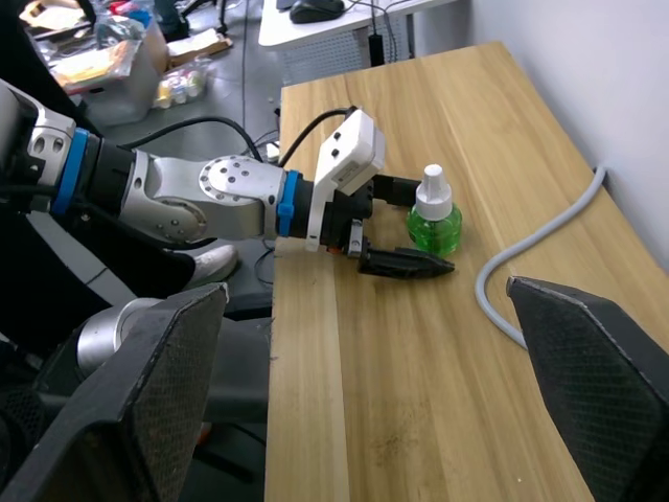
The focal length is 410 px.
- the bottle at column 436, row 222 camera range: 35.8 centimeters
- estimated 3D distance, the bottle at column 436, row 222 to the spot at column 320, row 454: 21.0 centimeters
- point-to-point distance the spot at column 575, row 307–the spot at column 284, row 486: 27.6 centimeters
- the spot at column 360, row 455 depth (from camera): 29.1 centimeters
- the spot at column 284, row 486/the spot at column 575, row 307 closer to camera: the spot at column 575, row 307
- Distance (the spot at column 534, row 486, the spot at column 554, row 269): 17.0 centimeters
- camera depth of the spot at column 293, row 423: 31.2 centimeters
